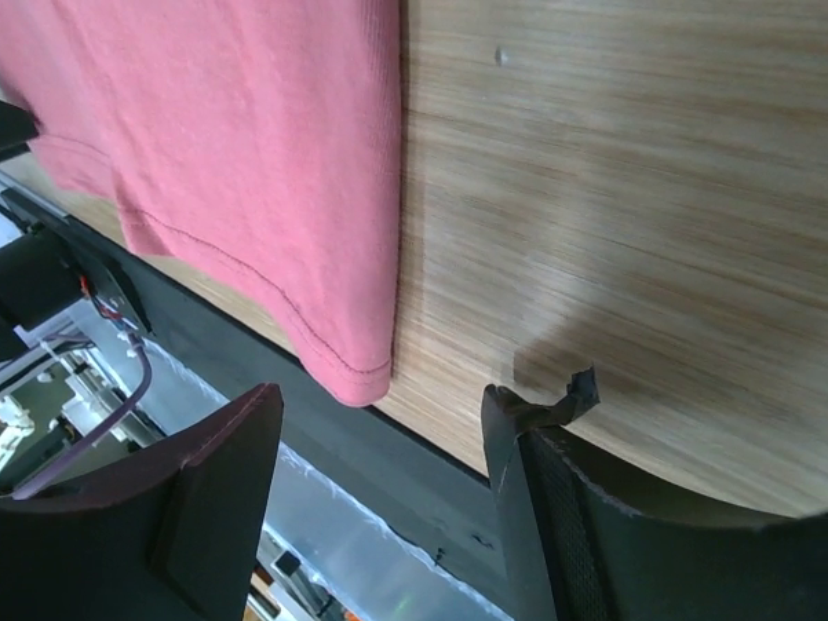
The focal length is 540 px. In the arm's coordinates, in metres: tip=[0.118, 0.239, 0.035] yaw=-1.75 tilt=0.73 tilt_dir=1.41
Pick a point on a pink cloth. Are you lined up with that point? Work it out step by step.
Pink cloth: at (236, 124)
Spot straight below the gripper: (436, 341)
Error right in the image ~ -0.072 m
Error up in the image ~ 0.045 m
Image right, in the arm's axes = (cos(yaw), sin(yaw)) = (cos(-1.75), sin(-1.75)) = (-0.178, -0.984)
Image up, in the arm's axes = (-sin(yaw), cos(yaw)) = (0.984, -0.178)
Move = error right * image right + error up * image up = -0.072 * (-0.178, -0.984) + 0.045 * (0.984, -0.178) = (0.057, 0.063) m
New position = tip + move = (0.118, 0.239) + (0.057, 0.063) = (0.175, 0.302) m
Distance to move = sqrt(0.057**2 + 0.063**2) = 0.085 m
Lined up (within 0.02 m)? 0.085 >= 0.02, so no
